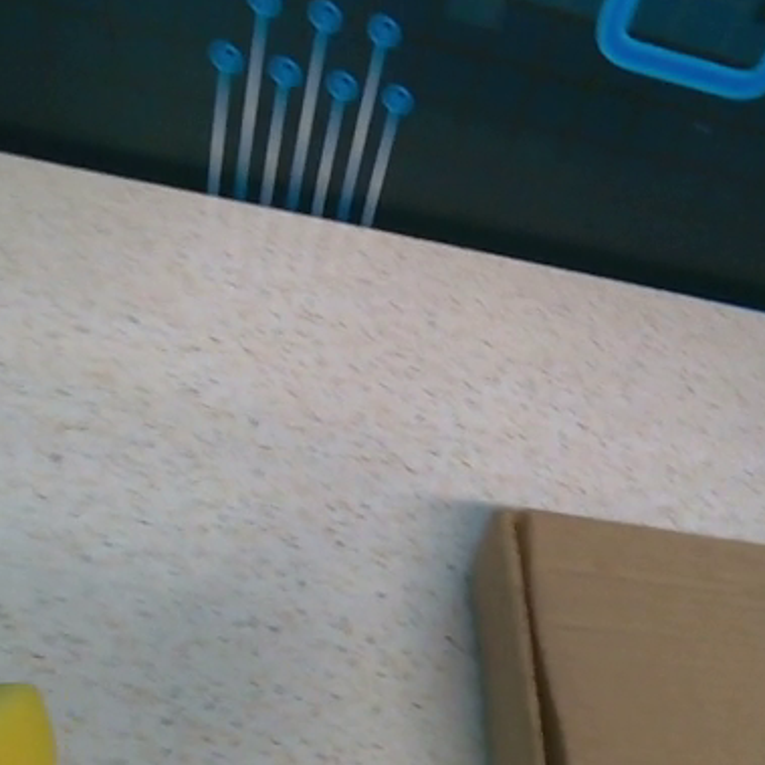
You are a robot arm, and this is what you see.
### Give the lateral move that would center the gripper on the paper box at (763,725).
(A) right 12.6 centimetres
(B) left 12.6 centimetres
A

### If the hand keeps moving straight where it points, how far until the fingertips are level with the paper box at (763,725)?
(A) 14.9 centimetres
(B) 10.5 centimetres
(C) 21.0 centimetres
A

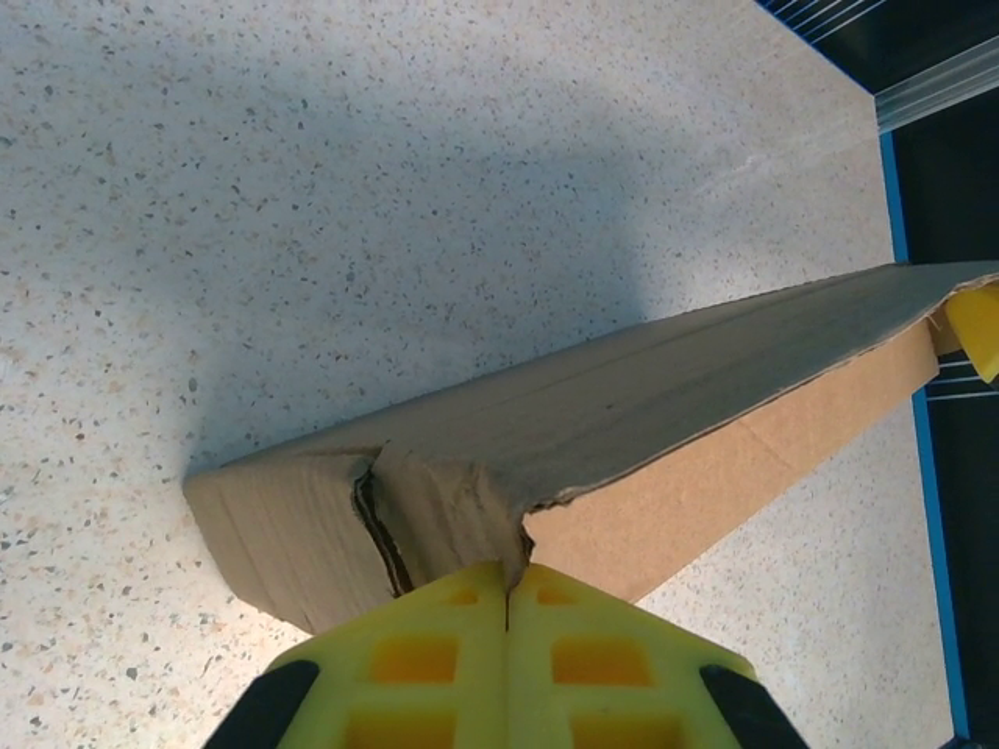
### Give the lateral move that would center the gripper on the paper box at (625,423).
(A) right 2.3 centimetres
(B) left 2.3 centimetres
A

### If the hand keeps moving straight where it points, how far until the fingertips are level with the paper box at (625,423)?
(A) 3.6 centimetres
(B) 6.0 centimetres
A

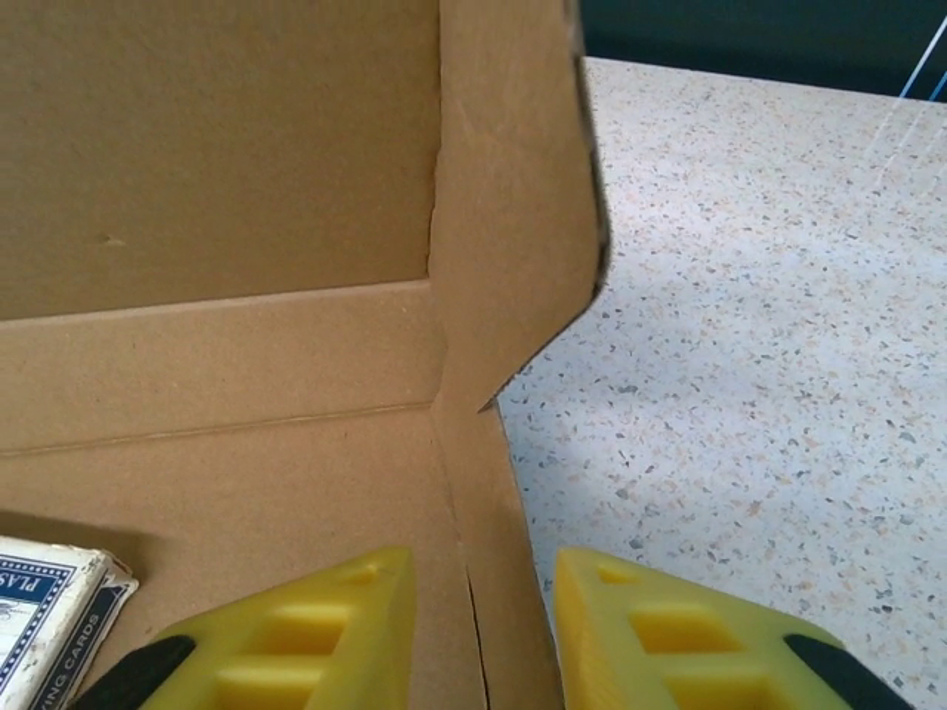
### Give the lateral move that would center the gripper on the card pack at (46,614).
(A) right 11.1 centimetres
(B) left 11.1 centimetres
B

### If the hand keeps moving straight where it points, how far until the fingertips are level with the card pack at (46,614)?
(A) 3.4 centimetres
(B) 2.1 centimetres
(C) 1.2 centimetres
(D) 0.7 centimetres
A

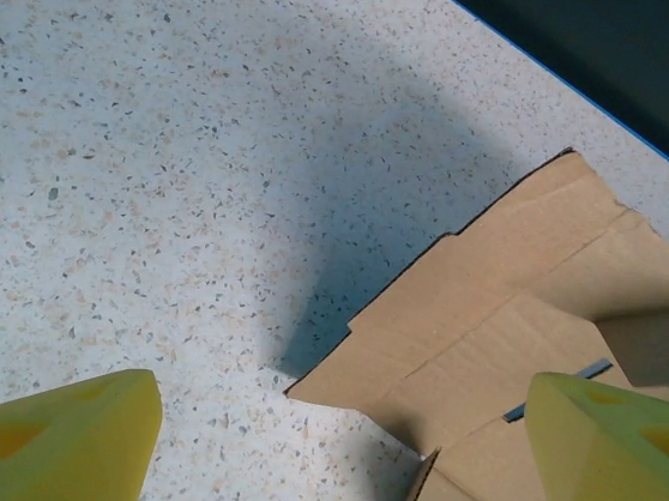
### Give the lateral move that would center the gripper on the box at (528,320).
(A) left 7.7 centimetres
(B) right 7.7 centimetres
B

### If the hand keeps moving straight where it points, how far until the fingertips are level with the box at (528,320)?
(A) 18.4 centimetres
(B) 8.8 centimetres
B

